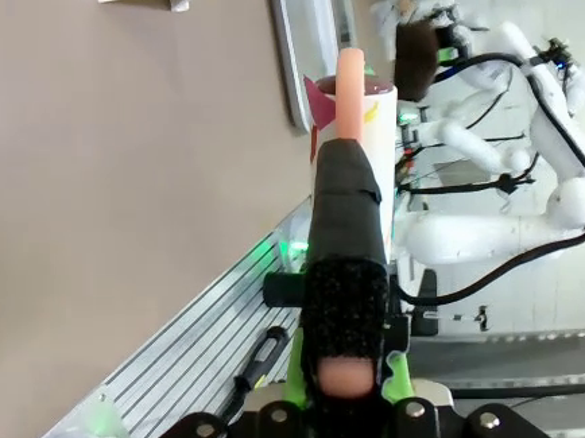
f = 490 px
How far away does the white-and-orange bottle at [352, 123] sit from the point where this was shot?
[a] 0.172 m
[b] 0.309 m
[a] 0.172 m
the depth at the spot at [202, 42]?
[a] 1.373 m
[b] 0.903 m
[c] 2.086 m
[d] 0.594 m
[d] 0.594 m
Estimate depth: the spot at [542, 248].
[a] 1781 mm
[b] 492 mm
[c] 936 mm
[c] 936 mm
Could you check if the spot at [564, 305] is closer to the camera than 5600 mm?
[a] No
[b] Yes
[b] Yes
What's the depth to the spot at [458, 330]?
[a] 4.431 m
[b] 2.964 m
[a] 4.431 m
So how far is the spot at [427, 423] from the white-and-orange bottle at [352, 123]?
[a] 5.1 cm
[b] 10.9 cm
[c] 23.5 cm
[b] 10.9 cm
